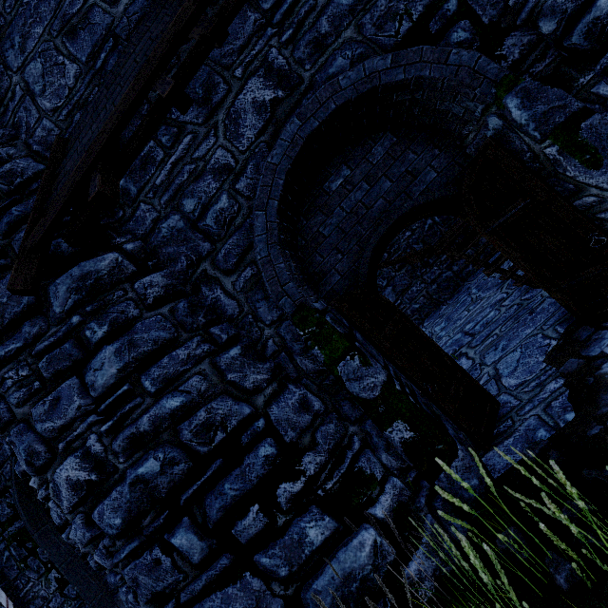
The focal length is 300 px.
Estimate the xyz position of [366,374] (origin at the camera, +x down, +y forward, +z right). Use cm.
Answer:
(78, 336, 69)

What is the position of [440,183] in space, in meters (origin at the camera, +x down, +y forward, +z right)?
(-1.65, 4.17, 1.87)

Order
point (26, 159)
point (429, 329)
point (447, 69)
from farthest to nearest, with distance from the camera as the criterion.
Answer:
point (429, 329), point (26, 159), point (447, 69)

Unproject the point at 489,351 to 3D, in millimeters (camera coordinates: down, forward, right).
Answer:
(885, 5605, 3425)

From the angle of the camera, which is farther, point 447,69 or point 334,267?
point 334,267

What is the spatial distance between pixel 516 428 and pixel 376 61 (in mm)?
4486

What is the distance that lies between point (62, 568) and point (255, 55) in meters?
13.3

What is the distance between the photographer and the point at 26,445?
3.15 metres

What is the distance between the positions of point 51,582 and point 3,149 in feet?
39.7

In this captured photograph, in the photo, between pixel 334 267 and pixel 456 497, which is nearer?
pixel 456 497

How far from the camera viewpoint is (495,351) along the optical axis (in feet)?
17.9

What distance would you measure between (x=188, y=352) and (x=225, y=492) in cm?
146

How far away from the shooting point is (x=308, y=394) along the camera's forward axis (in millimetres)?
3594

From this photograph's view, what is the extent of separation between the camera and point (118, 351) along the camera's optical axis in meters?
3.29

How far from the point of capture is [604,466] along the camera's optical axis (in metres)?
2.59

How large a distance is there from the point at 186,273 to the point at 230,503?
2633 millimetres

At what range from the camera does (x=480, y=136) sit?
3629 millimetres

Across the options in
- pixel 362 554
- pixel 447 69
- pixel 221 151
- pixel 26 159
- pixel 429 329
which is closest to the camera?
pixel 362 554

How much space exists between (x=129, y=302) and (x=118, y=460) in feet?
5.52

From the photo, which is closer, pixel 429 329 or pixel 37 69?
pixel 37 69

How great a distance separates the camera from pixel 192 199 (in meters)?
3.81

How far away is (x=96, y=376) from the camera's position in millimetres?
3182

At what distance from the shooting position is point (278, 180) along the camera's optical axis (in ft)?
11.5
